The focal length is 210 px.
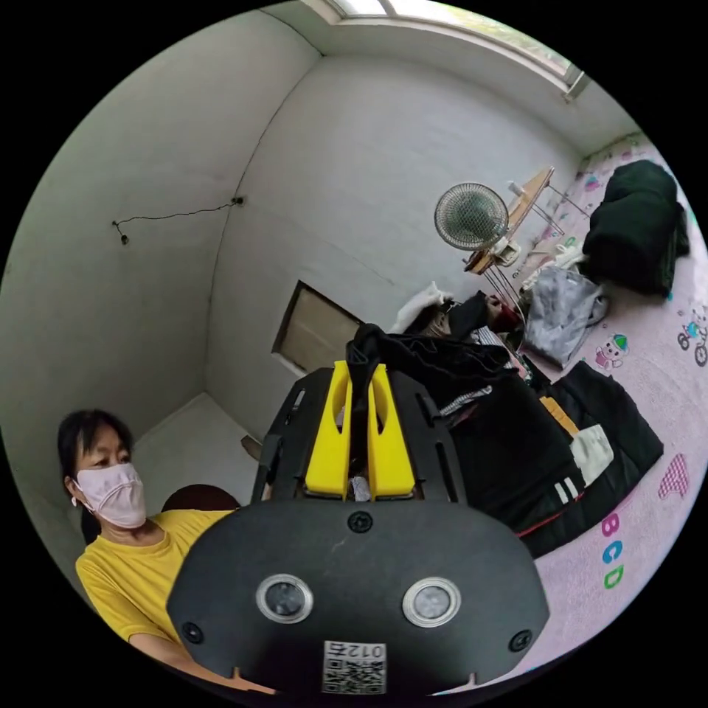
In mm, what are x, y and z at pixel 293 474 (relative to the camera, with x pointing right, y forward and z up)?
(-20, 59, -37)

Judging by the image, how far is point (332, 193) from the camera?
1.003 metres

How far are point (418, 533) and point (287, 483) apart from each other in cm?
4.1

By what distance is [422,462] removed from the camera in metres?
0.064

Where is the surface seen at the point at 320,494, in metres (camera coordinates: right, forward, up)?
(-0.011, 0.057, -0.042)

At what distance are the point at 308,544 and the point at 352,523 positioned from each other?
0.50 inches

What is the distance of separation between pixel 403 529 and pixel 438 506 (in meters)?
0.012

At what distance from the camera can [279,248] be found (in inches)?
50.47

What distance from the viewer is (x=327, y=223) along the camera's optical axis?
110.3 centimetres

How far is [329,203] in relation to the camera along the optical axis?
1.040 metres

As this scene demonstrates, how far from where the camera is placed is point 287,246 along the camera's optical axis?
4.128 feet

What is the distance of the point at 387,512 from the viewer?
0.149 feet

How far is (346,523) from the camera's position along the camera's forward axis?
43mm

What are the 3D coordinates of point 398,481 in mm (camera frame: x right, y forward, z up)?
(14, 59, -39)

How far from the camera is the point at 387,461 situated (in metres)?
0.065
